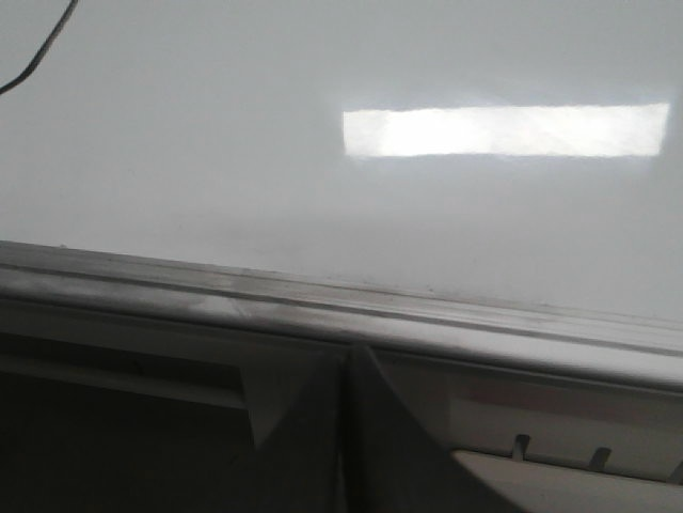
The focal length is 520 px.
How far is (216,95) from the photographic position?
21.3cm

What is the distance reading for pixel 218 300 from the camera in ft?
0.581

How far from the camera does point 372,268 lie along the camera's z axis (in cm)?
18.9

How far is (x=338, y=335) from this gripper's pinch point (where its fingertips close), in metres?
0.046

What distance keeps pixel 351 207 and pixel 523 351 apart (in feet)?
0.260

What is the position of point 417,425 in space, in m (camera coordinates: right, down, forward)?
(0.011, 0.028, 0.082)

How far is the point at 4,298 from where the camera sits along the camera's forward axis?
0.632 ft

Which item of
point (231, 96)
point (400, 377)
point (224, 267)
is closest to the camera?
point (400, 377)

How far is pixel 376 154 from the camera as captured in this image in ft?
0.653

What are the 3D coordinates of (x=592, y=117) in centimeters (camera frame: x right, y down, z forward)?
(9.0, -4.7, 19.3)

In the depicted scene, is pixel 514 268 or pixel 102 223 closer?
pixel 514 268

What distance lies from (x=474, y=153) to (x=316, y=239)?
6.7 centimetres

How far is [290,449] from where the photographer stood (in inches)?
2.97

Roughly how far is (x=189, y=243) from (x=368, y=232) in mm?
68

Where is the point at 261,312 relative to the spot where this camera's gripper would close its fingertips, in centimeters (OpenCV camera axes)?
(-2.8, -1.0, 5.4)

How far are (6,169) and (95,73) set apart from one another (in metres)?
0.053

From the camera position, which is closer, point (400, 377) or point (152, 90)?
point (400, 377)

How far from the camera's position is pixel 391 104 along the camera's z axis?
203 millimetres

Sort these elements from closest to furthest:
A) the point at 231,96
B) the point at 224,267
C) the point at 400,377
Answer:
the point at 400,377 < the point at 224,267 < the point at 231,96

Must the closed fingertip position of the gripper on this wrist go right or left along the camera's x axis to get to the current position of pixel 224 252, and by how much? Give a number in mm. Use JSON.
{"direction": "left", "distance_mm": 46}

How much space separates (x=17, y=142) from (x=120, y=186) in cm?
5.0

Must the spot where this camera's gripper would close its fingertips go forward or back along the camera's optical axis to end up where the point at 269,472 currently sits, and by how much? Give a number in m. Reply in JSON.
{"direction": "back", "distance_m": 0.048}

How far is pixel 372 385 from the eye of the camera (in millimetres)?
94

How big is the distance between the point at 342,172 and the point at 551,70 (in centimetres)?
8.7

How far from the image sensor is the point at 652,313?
175mm

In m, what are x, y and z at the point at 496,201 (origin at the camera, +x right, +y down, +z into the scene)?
(0.055, -0.016, 0.190)
